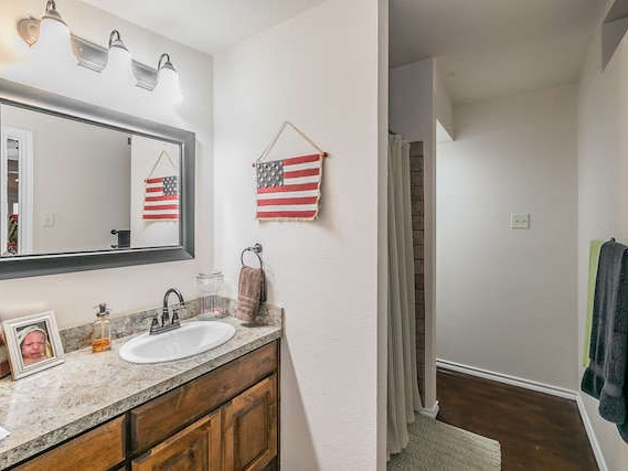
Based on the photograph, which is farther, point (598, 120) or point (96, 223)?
point (598, 120)

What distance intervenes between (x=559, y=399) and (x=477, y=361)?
0.59 metres

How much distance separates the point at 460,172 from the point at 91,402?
298 cm

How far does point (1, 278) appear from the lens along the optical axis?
1.17 m

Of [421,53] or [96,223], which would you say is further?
[421,53]

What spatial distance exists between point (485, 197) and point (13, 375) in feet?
10.3

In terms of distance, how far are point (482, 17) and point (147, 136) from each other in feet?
6.07

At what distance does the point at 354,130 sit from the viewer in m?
1.39

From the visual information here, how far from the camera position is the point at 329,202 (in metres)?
1.47

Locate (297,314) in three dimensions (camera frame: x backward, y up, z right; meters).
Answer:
(-1.58, -0.40, -0.08)

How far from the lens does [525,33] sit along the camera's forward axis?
181 cm

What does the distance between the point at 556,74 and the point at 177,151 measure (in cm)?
266

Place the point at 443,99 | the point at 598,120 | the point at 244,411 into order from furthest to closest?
the point at 443,99 > the point at 598,120 > the point at 244,411

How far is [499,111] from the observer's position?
269 cm

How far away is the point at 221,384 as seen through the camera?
1.29 m

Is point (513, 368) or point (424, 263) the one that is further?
point (513, 368)

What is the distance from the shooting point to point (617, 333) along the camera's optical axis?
1.08 m

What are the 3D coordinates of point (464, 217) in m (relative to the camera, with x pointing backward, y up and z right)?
(-2.87, 0.16, 1.36)

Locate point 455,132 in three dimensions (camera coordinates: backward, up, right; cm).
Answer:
(-289, 94, 129)

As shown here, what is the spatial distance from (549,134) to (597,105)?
0.75 meters

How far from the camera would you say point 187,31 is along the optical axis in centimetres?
165

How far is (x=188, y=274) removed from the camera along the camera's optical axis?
1.80 metres

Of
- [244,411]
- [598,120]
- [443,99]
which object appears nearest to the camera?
[244,411]
